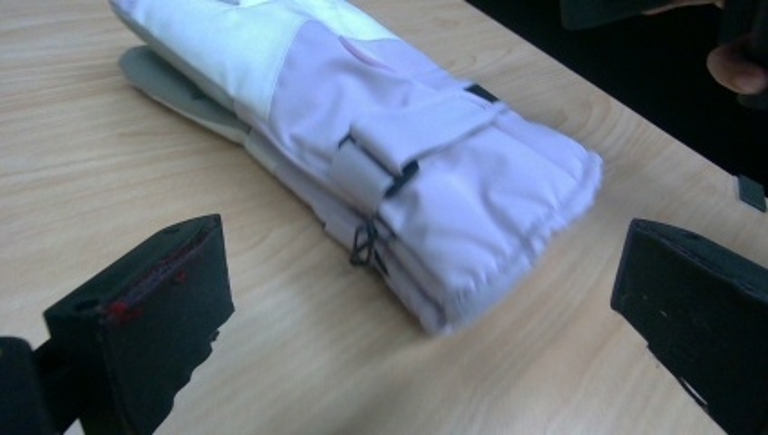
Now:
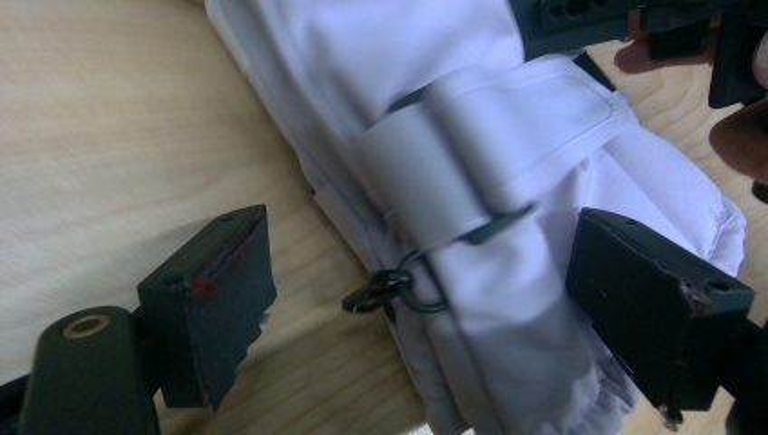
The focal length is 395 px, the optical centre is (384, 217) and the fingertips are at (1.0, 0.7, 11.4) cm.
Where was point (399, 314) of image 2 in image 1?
[389, 269]
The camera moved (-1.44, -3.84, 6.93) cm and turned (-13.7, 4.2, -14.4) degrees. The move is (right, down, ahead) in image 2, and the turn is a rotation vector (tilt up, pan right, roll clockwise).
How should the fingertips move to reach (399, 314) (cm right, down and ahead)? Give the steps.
In image 1: (389, 269)
Lens distortion: small
Without the rotation = (389, 269) rotated by (13.7, -4.2, 14.4) degrees = (359, 171)
Disparity in y = 171 - 314 = -143 px
Pixels from centre = 171 - 217 = -46 px
Depth = (focal length × move down - pixels from centre × move ahead) / disparity = (395 × (-3.84) - (-46) × 6.93) / (-143) = (-1516.8 - (-318.78)) / (-143) = -1198.02 / (-143) = 8.4 cm
Right of the camera = (x - centre x) × depth / focal length = (399 - 384) × 8.4 / 395 = 0.3 cm
Down from the camera = (y - centre y) × depth / focal length = (314 - 217) × 8.4 / 395 = 2.1 cm
From the fingertips = (right, down, depth) - fingertips = (0.3, 2.1, 8.4) - (1.0, 0.7, 11.4) = (-0.7, 1.4, -3.0) cm
Would closing now pinch that exact spot? maybe
